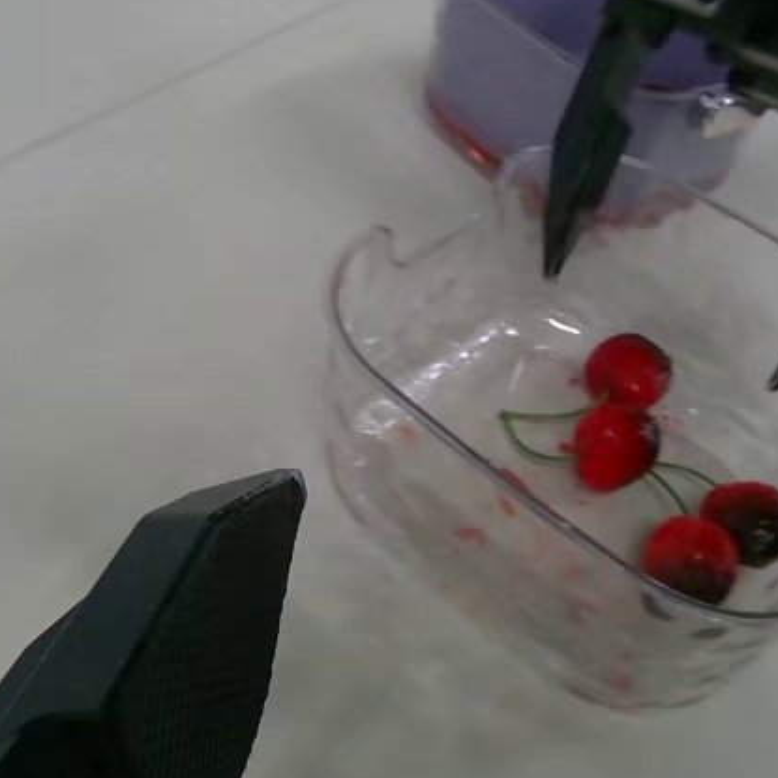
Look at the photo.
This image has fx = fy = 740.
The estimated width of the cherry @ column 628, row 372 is 30 mm.
